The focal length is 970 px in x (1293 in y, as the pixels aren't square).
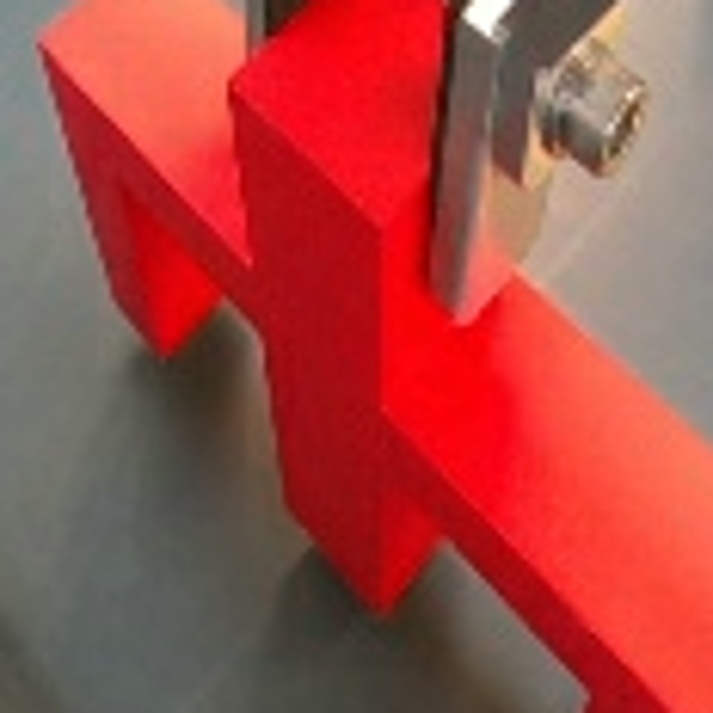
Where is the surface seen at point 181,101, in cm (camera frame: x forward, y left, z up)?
(19.4, 3.5, 3.9)

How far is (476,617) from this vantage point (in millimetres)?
218

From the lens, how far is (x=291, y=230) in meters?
0.154

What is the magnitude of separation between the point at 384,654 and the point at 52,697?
0.073 m

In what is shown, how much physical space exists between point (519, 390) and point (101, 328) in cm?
12.9

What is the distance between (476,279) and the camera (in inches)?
5.65

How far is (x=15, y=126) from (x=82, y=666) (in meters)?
0.132

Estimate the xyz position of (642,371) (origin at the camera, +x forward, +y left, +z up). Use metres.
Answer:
(0.247, -0.072, -0.003)

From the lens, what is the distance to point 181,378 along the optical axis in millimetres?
245

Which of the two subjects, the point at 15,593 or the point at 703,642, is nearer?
the point at 703,642

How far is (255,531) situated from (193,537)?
14mm

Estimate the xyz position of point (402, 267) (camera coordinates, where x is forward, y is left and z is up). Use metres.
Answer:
(0.144, -0.007, 0.010)

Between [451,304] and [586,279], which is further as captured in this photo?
[586,279]

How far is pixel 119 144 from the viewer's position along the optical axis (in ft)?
0.649

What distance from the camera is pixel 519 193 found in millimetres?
141

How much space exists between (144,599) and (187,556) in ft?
0.041

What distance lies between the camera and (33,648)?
0.213 metres

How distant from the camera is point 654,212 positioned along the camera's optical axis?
270 mm

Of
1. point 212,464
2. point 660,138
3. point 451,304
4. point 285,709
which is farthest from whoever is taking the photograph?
point 660,138

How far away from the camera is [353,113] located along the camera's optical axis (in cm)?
14.3

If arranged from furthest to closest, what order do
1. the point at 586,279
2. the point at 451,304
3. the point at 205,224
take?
the point at 586,279
the point at 205,224
the point at 451,304

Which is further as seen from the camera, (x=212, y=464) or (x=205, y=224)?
(x=212, y=464)

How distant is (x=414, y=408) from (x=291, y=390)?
1.36 inches
